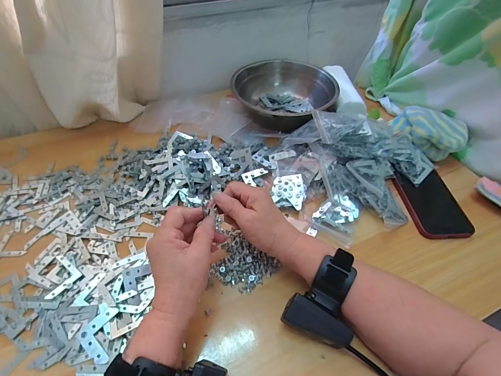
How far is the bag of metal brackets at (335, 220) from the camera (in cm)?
39.2
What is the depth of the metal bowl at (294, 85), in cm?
57.5
